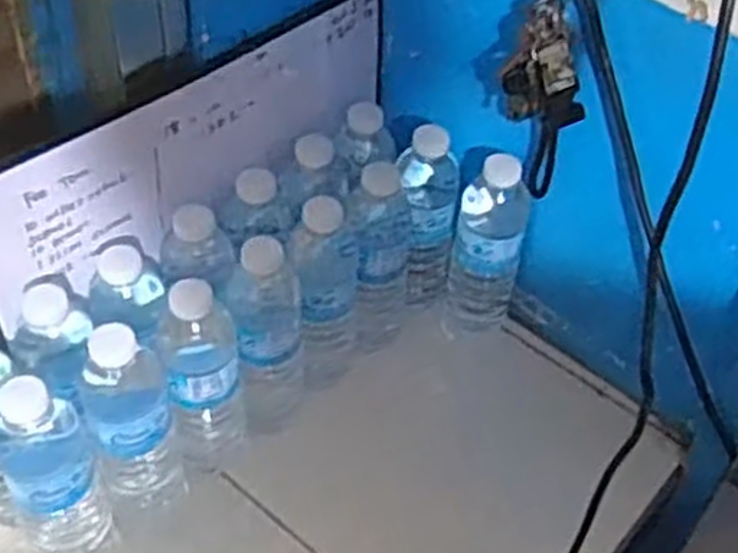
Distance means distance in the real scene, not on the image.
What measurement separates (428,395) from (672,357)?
0.300 meters

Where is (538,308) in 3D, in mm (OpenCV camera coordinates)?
(166, 31, 959)

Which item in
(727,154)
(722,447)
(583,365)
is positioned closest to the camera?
(727,154)

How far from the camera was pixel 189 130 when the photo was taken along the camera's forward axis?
762 mm

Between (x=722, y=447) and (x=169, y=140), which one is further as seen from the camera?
(x=722, y=447)

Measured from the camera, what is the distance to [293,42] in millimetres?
796

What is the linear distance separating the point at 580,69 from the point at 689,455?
367 mm

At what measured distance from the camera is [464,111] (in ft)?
2.849

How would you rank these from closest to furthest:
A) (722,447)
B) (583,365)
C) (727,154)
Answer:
1. (727,154)
2. (722,447)
3. (583,365)

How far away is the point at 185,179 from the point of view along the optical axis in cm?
77.8

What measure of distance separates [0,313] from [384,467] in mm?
500

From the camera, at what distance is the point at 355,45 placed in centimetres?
86.0

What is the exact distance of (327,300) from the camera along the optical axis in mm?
822

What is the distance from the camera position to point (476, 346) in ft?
3.331

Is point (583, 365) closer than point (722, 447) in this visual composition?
No

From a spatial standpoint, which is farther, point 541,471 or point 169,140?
point 541,471

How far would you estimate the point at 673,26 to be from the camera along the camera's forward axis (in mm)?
672

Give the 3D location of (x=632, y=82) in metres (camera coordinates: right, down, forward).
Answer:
(0.194, -0.143, 0.714)

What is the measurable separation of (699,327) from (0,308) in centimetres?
53.9

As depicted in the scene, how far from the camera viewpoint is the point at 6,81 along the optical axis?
93.9 centimetres

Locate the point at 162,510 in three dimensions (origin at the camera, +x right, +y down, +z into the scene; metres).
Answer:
(-0.169, 0.192, 0.827)

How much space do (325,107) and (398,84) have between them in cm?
8.3

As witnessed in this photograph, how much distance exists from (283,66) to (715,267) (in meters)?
0.380
